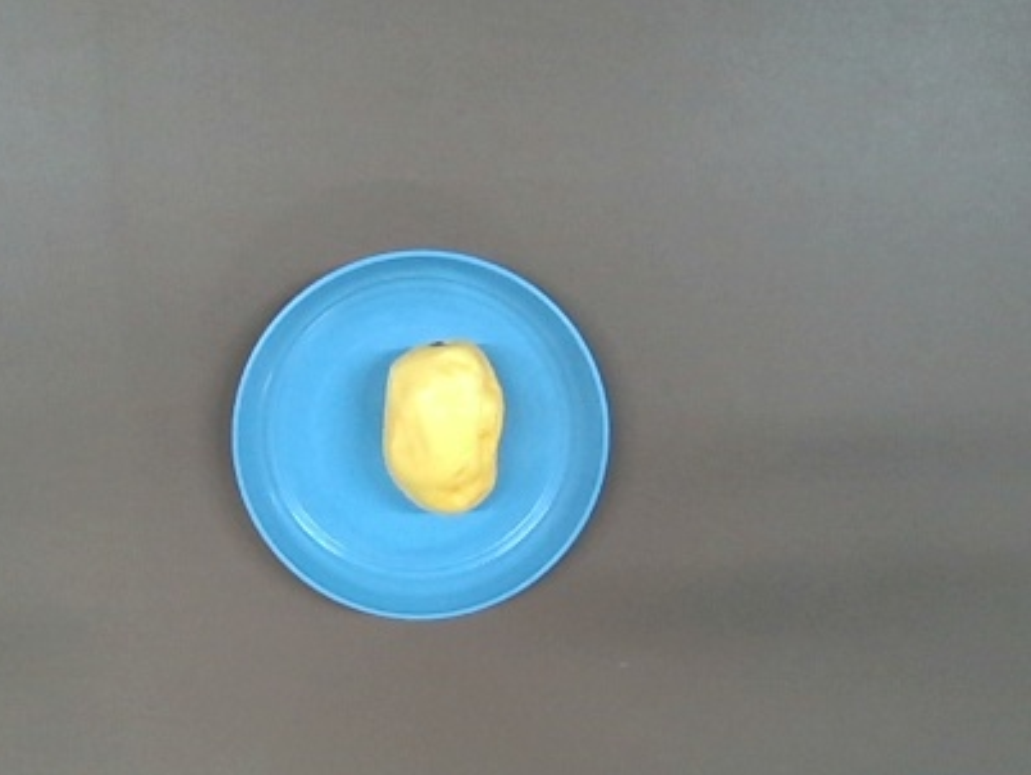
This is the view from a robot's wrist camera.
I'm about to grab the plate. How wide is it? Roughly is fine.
Approximately 20 centimeters

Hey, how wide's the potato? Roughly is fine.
Approximately 6 centimeters

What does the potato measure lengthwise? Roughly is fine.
Approximately 9 centimeters

